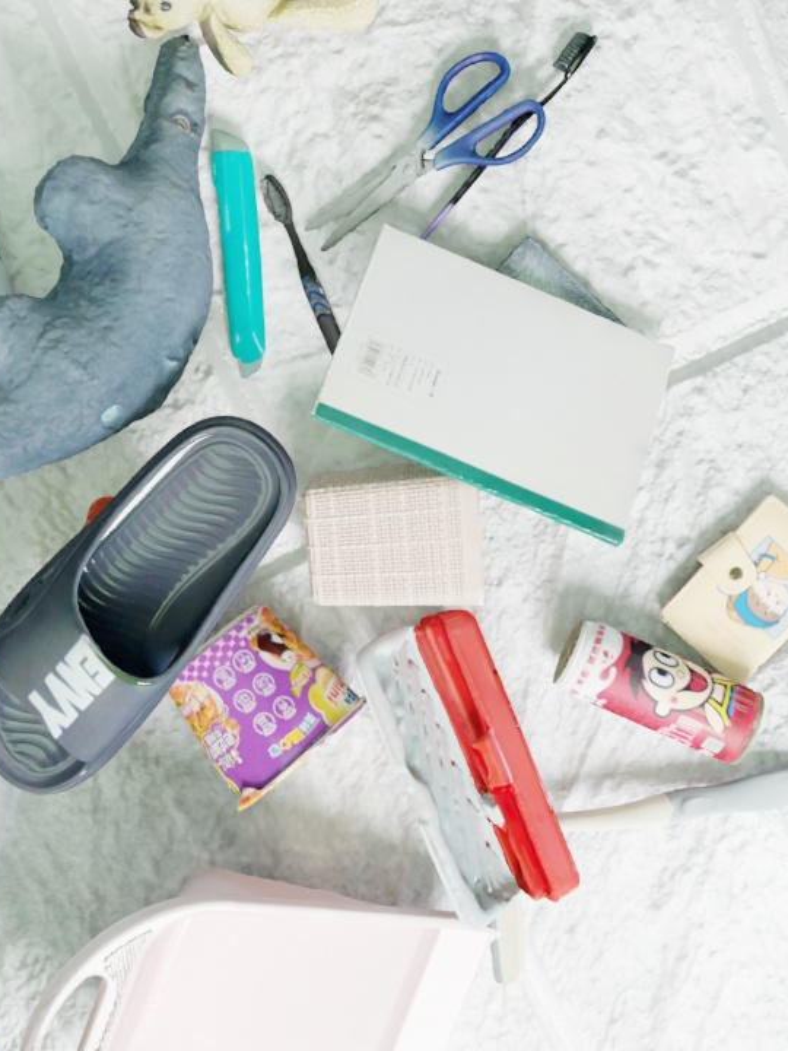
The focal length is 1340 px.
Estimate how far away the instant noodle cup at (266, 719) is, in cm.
87.8
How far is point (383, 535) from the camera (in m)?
0.82
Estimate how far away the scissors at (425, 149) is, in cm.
86.4
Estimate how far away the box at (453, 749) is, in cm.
88.3
